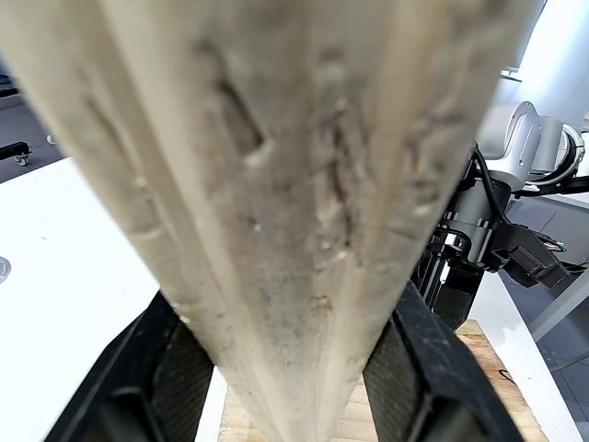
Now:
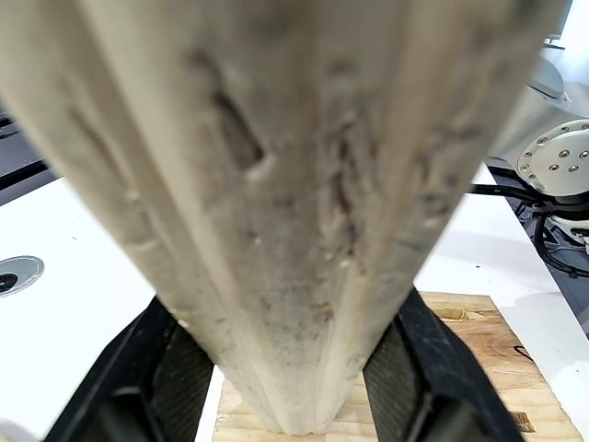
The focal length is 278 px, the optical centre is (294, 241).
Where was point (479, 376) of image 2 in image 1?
on the gripper
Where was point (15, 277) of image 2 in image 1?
out of view
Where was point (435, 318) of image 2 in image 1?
on the gripper
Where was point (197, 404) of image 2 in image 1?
on the gripper
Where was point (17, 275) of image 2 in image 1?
out of view
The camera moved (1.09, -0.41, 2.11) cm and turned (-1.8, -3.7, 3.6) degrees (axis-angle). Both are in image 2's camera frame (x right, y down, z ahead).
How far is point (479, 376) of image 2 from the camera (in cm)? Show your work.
Match in image 1: it moves with the camera, so can't triangulate
Depth ≈ 5.4 cm
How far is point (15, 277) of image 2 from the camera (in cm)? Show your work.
Match in image 1: out of view, so can't triangulate
Depth ≈ 25.4 cm
